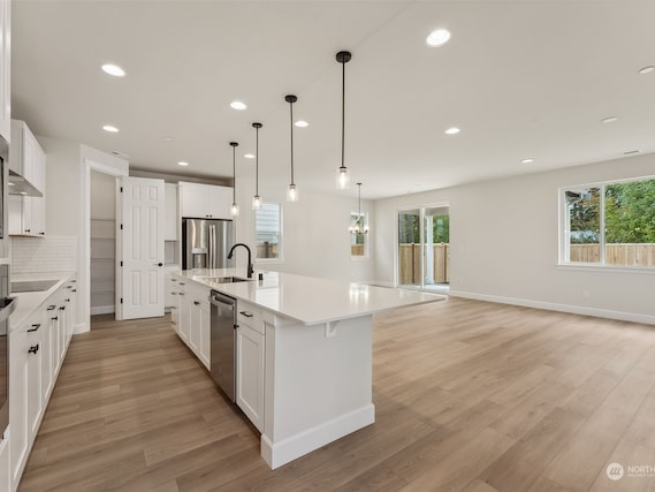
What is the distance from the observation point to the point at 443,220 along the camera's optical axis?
26.0 ft

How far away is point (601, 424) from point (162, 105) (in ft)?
15.1

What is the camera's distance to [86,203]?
13.9 ft

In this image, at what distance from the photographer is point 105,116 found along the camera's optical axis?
3.36 m

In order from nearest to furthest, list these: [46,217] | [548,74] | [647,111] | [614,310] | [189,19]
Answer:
[189,19]
[548,74]
[647,111]
[46,217]
[614,310]

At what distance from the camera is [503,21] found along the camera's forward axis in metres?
1.96

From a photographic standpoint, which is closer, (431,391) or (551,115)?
(431,391)

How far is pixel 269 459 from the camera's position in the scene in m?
1.71

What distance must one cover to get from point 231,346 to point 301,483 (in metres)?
0.98

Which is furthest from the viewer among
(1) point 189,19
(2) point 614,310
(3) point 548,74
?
(2) point 614,310

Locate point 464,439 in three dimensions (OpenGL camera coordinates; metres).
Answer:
(0.89, -1.25, -1.98)

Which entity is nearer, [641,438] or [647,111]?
[641,438]

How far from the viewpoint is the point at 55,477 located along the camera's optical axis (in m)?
1.60

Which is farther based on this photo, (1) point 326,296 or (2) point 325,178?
(2) point 325,178

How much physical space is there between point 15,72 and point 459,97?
12.7ft

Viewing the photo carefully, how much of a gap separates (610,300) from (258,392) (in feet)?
20.0

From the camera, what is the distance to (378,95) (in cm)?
290

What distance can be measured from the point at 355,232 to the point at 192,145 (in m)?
5.02

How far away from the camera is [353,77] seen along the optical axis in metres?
2.60

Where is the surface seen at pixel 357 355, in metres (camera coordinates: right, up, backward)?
(0.20, -0.75, -2.07)

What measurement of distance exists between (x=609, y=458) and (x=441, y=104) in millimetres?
3026

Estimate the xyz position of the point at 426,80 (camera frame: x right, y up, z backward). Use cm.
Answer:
(86, 144, -265)

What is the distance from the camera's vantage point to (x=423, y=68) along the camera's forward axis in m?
2.48
